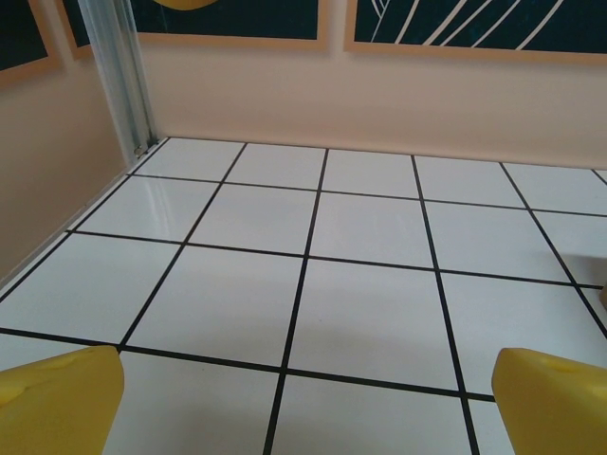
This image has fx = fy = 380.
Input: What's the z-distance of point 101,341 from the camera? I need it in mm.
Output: 227 mm
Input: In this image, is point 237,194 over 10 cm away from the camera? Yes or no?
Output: Yes
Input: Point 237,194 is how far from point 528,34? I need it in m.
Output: 0.345 m
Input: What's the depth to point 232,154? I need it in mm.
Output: 435 mm
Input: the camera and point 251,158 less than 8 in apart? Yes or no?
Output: No
